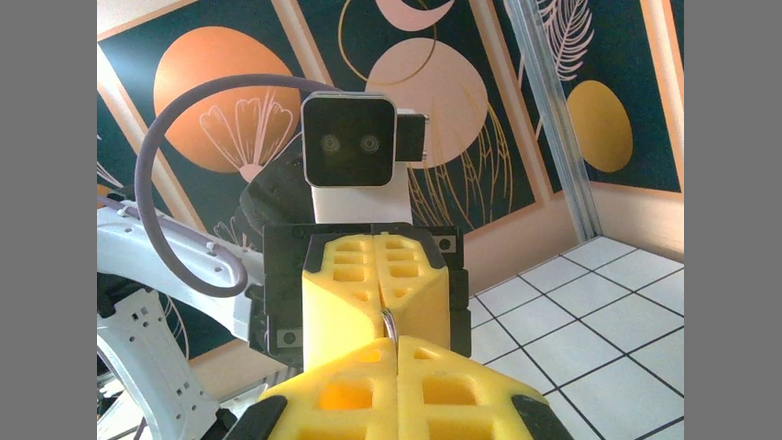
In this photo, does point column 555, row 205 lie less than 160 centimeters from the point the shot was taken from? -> yes
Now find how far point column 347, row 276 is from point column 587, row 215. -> approximately 81.2 centimeters
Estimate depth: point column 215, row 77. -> approximately 66.8 centimeters
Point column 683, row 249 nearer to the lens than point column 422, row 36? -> yes
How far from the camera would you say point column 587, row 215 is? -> approximately 79.8 centimeters
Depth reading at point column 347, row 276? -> approximately 12.5 centimeters
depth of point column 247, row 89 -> approximately 68.0 centimeters
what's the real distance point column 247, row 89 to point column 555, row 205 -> approximately 68.8 centimeters
